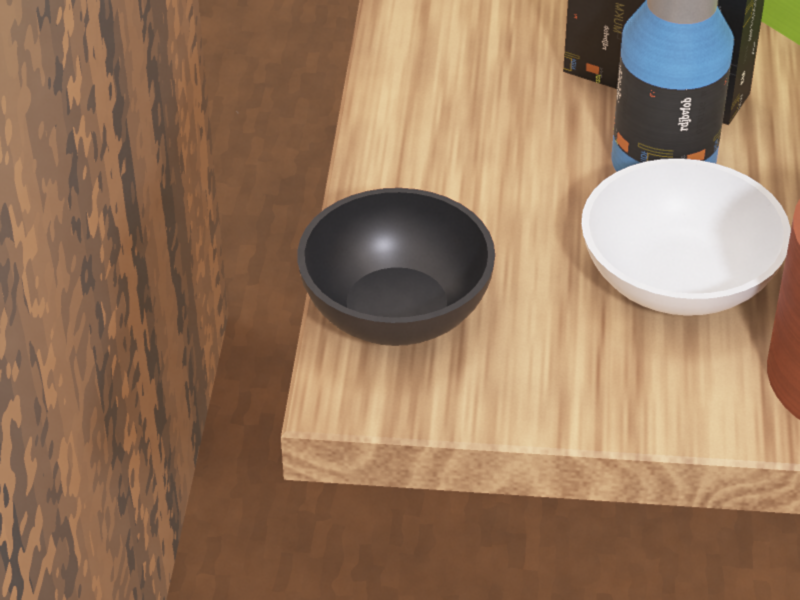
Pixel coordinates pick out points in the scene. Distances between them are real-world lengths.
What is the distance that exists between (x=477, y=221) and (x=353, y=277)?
2.35 inches

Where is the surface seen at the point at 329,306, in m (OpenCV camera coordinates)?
(-0.028, 0.003, 0.784)

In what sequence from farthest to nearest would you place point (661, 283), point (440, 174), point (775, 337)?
point (440, 174)
point (661, 283)
point (775, 337)

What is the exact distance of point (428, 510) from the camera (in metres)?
1.594

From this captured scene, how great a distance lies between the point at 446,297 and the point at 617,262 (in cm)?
7.6

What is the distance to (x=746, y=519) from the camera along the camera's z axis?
1585 mm

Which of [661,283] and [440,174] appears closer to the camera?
[661,283]

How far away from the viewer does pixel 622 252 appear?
843mm

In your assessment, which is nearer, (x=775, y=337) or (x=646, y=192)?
(x=775, y=337)

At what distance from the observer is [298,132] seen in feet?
6.373

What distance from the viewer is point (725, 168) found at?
847 mm

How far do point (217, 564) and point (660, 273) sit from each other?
2.609 feet

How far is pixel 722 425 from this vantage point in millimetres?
779

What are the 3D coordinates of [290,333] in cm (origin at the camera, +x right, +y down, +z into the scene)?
(-9.8, 3.0, 174.0)

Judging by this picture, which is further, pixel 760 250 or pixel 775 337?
pixel 760 250

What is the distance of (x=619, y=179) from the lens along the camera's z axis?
0.844 metres

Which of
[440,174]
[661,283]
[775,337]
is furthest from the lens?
[440,174]

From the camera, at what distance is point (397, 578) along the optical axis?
154.4cm

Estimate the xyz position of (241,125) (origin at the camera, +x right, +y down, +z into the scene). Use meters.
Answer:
(-0.159, -0.175, 1.951)

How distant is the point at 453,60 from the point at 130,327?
0.456 metres

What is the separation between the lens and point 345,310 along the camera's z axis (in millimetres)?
781

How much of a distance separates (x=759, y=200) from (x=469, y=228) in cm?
12.7

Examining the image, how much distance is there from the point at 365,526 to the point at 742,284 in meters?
0.798
